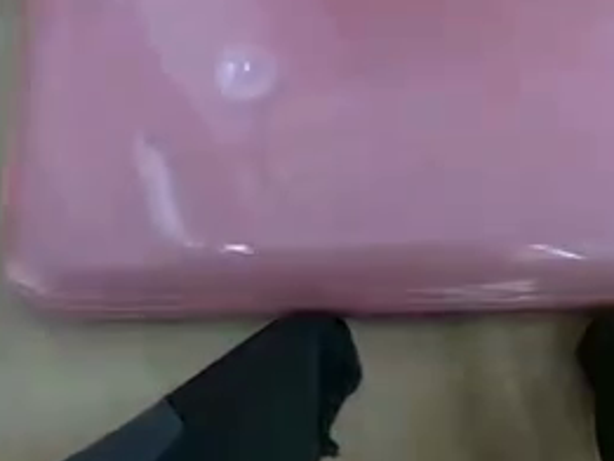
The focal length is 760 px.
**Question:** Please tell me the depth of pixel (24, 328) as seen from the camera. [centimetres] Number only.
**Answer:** 11.6

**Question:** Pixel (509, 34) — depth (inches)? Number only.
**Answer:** 4.1

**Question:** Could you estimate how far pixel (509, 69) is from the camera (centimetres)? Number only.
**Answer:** 10.3

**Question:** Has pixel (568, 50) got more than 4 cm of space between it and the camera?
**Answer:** Yes.

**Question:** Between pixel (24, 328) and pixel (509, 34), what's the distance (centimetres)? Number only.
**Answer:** 8.1

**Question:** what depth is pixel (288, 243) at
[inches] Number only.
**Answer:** 4.0

